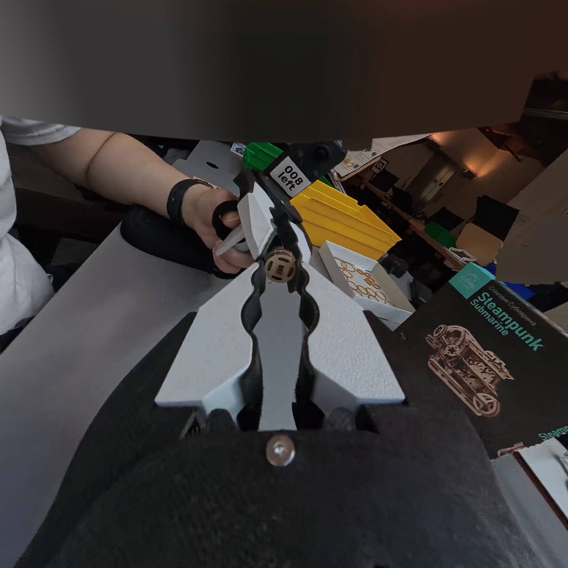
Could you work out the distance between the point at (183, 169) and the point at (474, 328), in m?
0.62 m
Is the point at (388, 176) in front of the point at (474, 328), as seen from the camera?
nope
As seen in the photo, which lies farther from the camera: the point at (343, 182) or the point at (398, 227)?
the point at (343, 182)
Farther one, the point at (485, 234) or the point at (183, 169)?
the point at (485, 234)
